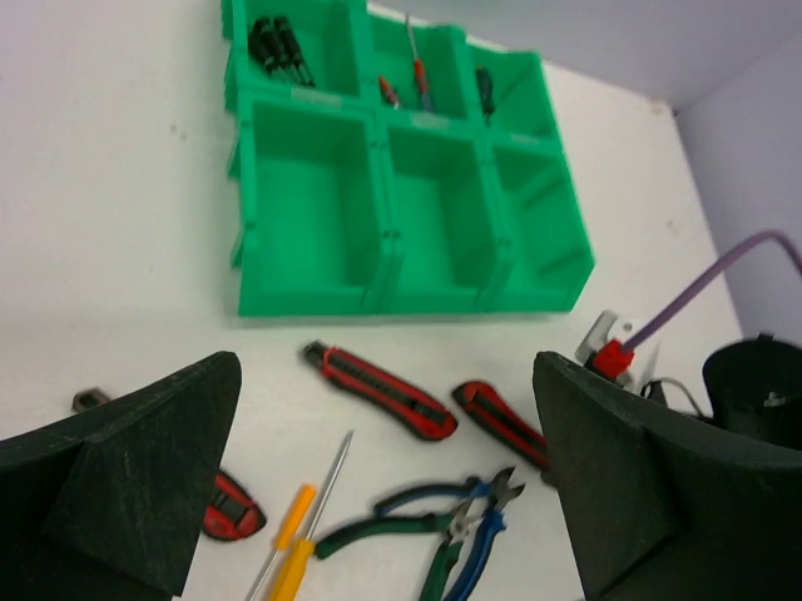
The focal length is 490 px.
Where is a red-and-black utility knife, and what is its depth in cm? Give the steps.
Pixel: (421, 413)
Edges: (309, 344), (451, 433)
Size in the image = sqrt((451 - 309)**2 + (433 - 344)**2) = 168 px
Actual size ~ 15.2 cm
Depth = focal length * actual size / size in the image = 490 * 15.2 / 168 = 44.3 cm
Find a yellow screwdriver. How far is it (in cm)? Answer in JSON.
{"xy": [293, 569], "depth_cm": 35.8}
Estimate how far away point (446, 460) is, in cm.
45.4
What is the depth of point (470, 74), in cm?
52.3
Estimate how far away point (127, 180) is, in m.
0.403
